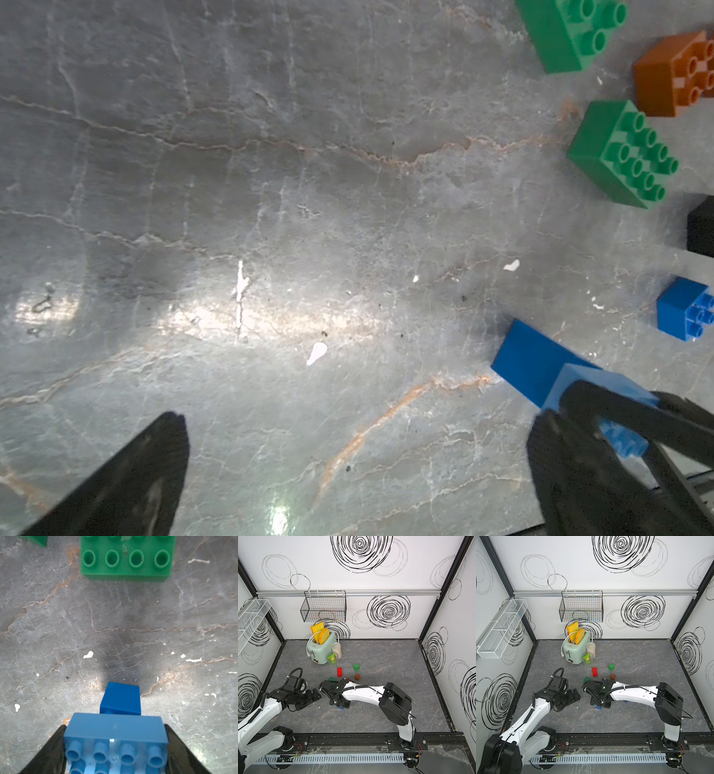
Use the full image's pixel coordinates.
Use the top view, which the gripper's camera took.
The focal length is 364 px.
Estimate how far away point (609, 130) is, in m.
0.184
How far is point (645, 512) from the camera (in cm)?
6.1
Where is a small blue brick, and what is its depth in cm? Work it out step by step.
Pixel: (684, 307)
Edges: (674, 336), (698, 282)
Size in pixels = sqrt((698 - 674)^2 + (336 - 282)^2) = 59 px
Actual size ≈ 4.3 cm
Distance = focal length * actual size / size in pixels = 364 * 4.3 / 59 = 26.5 cm
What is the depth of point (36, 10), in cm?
9.7
